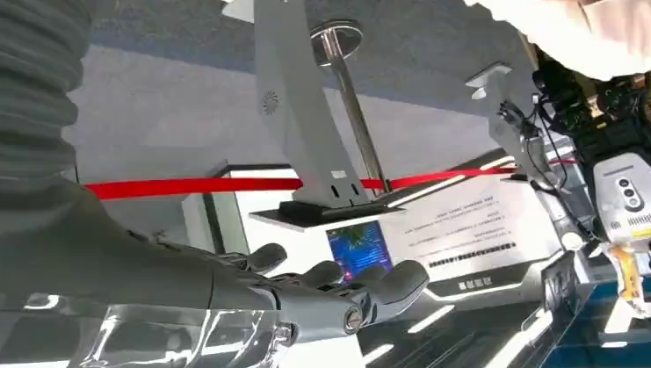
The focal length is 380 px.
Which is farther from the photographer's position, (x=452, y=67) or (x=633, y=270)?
(x=452, y=67)

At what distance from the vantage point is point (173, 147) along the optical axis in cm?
287.4

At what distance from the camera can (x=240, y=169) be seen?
3666 mm

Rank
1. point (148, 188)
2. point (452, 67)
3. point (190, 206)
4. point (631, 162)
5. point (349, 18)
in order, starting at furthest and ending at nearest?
1. point (190, 206)
2. point (452, 67)
3. point (349, 18)
4. point (631, 162)
5. point (148, 188)

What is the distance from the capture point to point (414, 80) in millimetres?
2760

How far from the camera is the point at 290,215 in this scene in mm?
1241

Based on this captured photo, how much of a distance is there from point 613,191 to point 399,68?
4.947 ft

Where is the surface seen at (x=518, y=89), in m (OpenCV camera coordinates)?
(1.679, -0.825, 3.241)

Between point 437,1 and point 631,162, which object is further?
point 437,1

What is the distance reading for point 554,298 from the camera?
378.0 cm

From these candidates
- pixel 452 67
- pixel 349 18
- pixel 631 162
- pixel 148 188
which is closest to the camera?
pixel 148 188

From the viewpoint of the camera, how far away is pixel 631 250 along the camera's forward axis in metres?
1.396

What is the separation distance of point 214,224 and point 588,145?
119.08 inches

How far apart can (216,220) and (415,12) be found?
2548 millimetres

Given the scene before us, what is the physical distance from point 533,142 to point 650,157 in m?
0.438

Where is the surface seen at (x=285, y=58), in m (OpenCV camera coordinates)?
(-0.143, -0.459, 1.381)

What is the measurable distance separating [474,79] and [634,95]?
5.676 feet

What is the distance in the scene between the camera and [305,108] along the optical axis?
136.6 cm

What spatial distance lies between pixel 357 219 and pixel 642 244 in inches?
42.42

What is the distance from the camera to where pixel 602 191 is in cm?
143.2

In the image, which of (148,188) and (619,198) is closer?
(148,188)

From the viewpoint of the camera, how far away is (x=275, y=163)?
3.886 meters

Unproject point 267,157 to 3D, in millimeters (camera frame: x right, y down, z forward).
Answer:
(-555, -255, 3676)
